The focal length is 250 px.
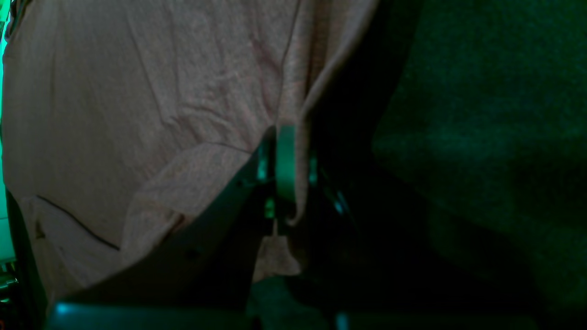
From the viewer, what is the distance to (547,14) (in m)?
0.072

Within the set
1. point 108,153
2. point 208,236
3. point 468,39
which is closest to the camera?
point 208,236

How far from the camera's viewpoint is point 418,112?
0.092 meters

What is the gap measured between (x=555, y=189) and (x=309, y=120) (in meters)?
0.082

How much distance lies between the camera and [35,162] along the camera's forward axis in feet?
1.161

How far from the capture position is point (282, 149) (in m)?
0.090

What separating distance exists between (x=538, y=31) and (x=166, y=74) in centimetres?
18.9

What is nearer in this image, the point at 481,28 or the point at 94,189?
the point at 481,28

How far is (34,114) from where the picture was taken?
1.083 ft

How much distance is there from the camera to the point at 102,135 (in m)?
0.234

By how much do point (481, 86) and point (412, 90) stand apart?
0.021 m

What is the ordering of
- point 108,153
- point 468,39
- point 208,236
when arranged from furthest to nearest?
1. point 108,153
2. point 468,39
3. point 208,236

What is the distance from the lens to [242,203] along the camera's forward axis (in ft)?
0.239

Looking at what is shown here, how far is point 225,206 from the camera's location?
0.072 metres

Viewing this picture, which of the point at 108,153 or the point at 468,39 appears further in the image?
the point at 108,153

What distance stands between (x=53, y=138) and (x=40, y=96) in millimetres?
59

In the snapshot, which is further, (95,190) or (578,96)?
(95,190)

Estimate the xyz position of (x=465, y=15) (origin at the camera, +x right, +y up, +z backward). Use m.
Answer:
(0.057, 0.050, -0.083)

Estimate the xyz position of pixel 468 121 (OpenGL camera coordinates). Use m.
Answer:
(0.061, 0.015, -0.087)

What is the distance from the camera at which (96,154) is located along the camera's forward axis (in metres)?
0.246

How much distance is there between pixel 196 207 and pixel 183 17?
117 millimetres

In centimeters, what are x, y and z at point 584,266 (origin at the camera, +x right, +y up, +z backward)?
(8.8, -3.1, -7.4)
